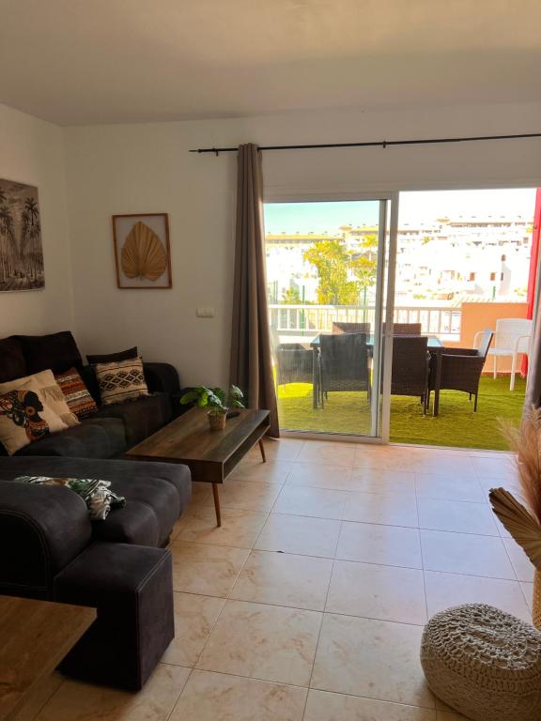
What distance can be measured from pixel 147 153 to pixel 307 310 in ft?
6.16

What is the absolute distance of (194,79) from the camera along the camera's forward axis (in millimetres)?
3350

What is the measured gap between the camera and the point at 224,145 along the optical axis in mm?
4301

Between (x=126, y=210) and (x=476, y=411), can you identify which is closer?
(x=126, y=210)

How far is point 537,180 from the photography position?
153 inches

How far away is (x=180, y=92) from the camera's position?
142 inches

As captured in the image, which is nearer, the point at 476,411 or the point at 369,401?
the point at 369,401

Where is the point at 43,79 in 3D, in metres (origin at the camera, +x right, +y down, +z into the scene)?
(-1.43, -1.78, 3.34)

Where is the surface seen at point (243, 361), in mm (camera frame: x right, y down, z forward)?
(-224, 12, 4426)

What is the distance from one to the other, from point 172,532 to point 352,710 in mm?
1492

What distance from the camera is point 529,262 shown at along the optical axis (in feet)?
23.5

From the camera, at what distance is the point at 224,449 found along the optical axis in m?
3.17

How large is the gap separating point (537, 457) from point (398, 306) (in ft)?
21.8

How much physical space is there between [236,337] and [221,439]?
1.26 m

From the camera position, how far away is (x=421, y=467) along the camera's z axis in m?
4.01

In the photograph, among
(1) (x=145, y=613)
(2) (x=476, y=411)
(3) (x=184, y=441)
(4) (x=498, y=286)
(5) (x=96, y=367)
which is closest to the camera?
(1) (x=145, y=613)

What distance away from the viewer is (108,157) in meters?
4.52

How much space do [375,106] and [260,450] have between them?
9.11 ft

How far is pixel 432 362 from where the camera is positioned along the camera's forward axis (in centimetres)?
543

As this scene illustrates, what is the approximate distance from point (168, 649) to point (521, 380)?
615 centimetres

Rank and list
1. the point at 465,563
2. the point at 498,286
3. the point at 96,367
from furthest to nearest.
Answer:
the point at 498,286
the point at 96,367
the point at 465,563

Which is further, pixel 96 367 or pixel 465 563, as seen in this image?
pixel 96 367

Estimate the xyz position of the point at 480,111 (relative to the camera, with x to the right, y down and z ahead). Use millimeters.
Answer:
(1532, -1820, 3867)
